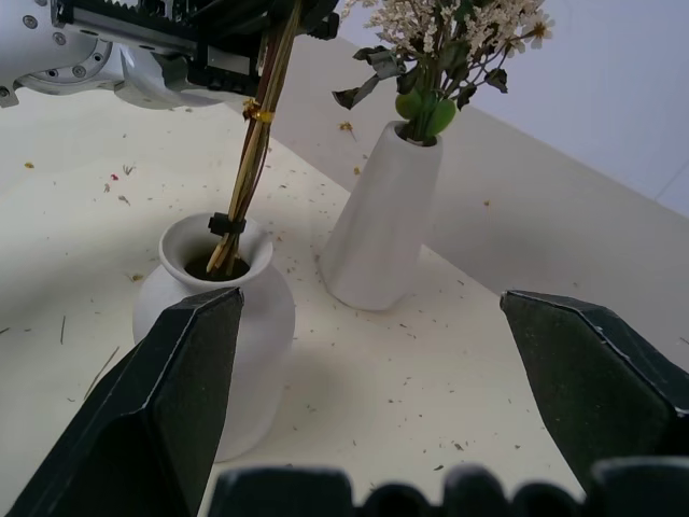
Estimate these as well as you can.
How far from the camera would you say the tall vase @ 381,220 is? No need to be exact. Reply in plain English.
From the viewpoint of this photo, the tall vase @ 381,220 is 12 inches away.
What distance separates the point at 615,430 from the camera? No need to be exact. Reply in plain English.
The point at 615,430 has a depth from the camera of 3 inches.
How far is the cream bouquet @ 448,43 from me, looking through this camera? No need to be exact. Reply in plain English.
The distance from the camera to the cream bouquet @ 448,43 is 9 inches.
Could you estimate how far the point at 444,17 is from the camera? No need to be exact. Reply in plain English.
In camera coordinates, the point at 444,17 has a depth of 9 inches.
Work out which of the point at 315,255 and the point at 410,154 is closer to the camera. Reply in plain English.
Of the point at 315,255 and the point at 410,154, the camera is closer to the point at 410,154.
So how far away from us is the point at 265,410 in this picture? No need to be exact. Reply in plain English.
The estimated depth of the point at 265,410 from the camera is 9 inches.
